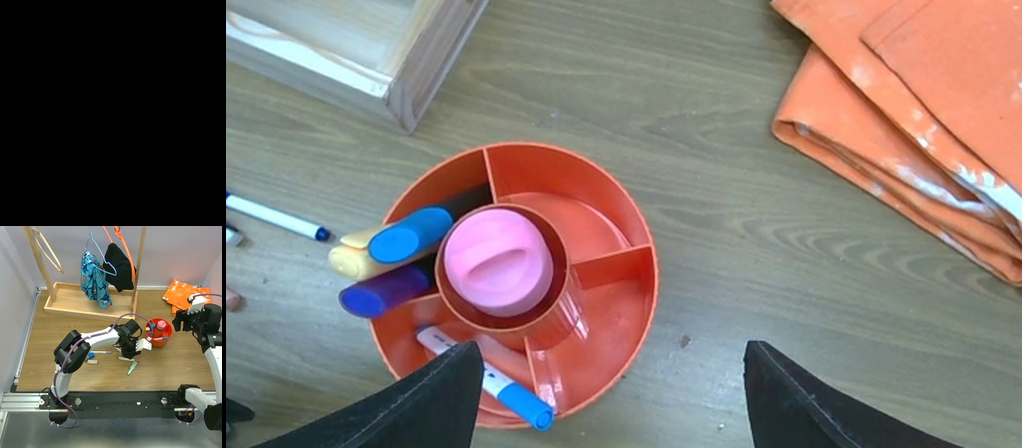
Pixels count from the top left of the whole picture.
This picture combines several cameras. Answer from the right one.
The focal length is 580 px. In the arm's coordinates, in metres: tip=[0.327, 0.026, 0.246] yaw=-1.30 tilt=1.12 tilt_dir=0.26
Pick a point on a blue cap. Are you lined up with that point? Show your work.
Blue cap: pixel (525, 404)
Going straight down, the gripper lands at: (615, 388)
Error right in the image ≈ -0.042 m
Error up in the image ≈ -0.008 m
Image right, in the arm's axes = (cos(yaw), sin(yaw)) = (cos(-1.30), sin(-1.30)) = (0.267, -0.964)
Image up, in the arm's axes = (-sin(yaw), cos(yaw)) = (0.964, 0.267)
Move = error right * image right + error up * image up = -0.042 * (0.267, -0.964) + (-0.008) * (0.964, 0.267) = (-0.019, 0.038) m
Target = tip + move = (0.327, 0.026) + (-0.019, 0.038) = (0.308, 0.064) m
Distance to move = sqrt((-0.019)^2 + 0.038^2) = 0.042 m
Lined up (within 0.02 m)? 0.042 >= 0.02, so no
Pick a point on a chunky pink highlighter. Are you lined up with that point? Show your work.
Chunky pink highlighter: pixel (500, 259)
Going straight down, the gripper lands at: (615, 388)
Error right in the image ≈ -0.045 m
Error up in the image ≈ 0.048 m
Image right, in the arm's axes = (cos(yaw), sin(yaw)) = (cos(-1.30), sin(-1.30)) = (0.267, -0.964)
Image up, in the arm's axes = (-sin(yaw), cos(yaw)) = (0.964, 0.267)
Move = error right * image right + error up * image up = -0.045 * (0.267, -0.964) + 0.048 * (0.964, 0.267) = (0.034, 0.056) m
Target = tip + move = (0.327, 0.026) + (0.034, 0.056) = (0.361, 0.082) m
Distance to move = sqrt(0.034^2 + 0.056^2) = 0.066 m
Lined up (within 0.02 m)? 0.066 >= 0.02, so no
